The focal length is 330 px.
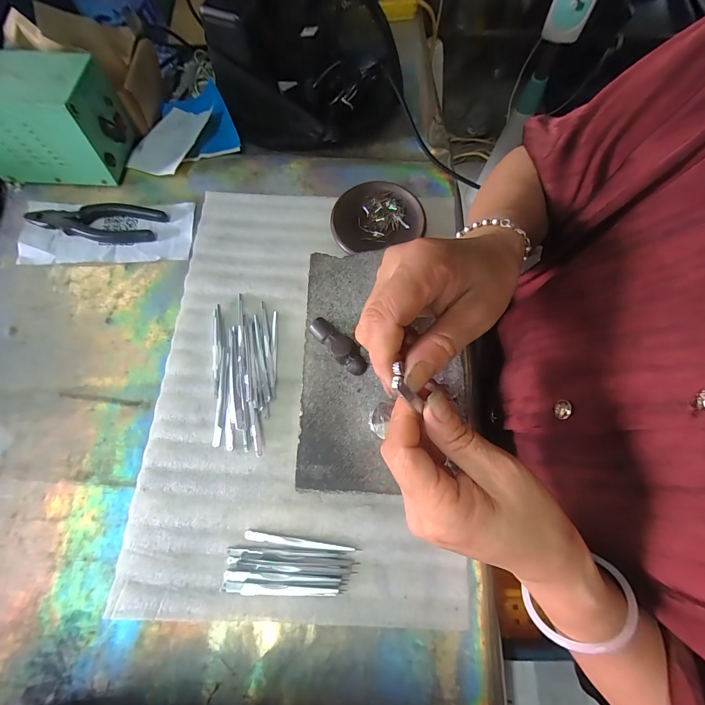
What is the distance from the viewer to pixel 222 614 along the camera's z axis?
0.964 ft

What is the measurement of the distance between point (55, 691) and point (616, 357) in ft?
1.68

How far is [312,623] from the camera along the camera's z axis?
292 millimetres

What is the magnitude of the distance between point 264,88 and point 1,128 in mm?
296

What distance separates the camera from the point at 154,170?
442 millimetres

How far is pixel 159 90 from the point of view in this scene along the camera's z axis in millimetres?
487

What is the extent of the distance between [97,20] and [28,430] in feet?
1.78

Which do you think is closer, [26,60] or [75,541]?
[75,541]

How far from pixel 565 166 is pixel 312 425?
295mm

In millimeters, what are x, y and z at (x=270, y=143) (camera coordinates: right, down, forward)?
(-119, -301, 475)

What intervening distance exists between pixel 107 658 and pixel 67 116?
0.54 m

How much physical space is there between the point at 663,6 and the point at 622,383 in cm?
178.9

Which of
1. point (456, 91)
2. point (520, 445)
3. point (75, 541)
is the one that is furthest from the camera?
point (456, 91)

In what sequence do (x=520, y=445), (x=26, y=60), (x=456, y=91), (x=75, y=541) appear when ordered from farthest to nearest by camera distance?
(x=456, y=91), (x=26, y=60), (x=75, y=541), (x=520, y=445)

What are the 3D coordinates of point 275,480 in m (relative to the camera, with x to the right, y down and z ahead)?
(-0.077, 0.127, 0.328)

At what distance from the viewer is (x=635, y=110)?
214 mm

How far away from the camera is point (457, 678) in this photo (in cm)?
28.6

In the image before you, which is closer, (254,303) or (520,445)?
(520,445)

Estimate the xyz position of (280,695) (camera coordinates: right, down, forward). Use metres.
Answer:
(-0.061, 0.289, 0.278)

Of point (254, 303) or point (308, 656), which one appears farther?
point (254, 303)

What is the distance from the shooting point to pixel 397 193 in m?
0.42

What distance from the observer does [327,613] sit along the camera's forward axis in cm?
29.5

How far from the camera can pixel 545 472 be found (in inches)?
9.61
